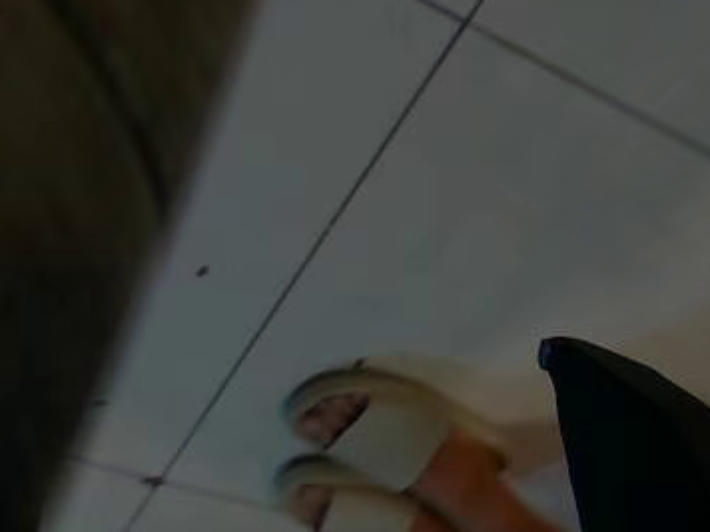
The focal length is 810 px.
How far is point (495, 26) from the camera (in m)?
0.568
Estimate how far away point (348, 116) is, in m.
0.594
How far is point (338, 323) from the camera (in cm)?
70.8
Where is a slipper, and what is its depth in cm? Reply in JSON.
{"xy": [407, 419], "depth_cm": 77.1}
